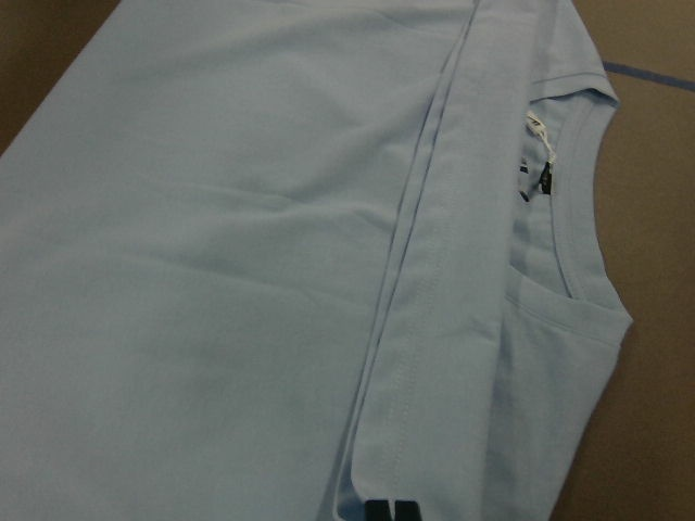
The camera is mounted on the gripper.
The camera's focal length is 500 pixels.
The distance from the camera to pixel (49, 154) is 12 inches.
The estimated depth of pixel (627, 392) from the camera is 9 inches.
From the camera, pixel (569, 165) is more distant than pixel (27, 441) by 3 inches.
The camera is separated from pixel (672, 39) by 15 inches.
